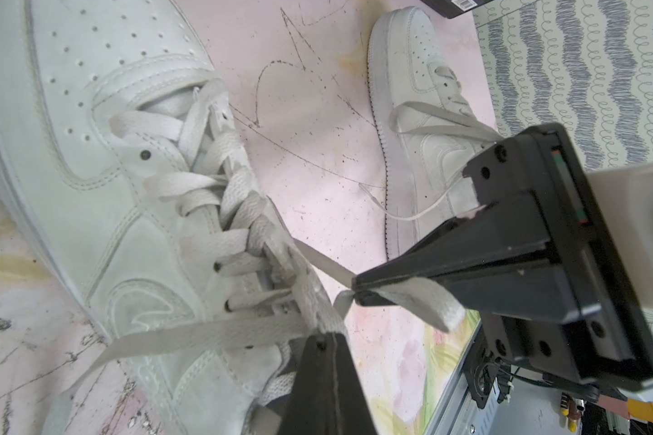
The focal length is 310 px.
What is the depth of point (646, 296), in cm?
11.1
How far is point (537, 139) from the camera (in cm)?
13.3
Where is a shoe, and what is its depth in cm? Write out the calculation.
Pixel: (431, 132)
Edges: (379, 135), (483, 124)
Size in pixels = sqrt((483 - 379)**2 + (135 - 124)**2) = 105 px
True size ~ 9.9 cm
Depth = focal length * true size / size in pixels = 310 * 9.9 / 105 = 29.2 cm
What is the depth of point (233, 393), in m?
0.107
